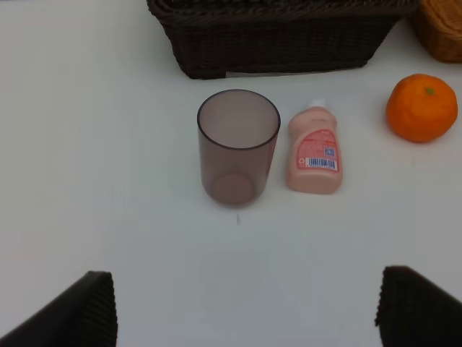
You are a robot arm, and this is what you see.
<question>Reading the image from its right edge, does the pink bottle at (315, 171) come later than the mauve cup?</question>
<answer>no</answer>
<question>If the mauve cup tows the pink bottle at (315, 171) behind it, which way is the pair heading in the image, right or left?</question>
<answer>left</answer>
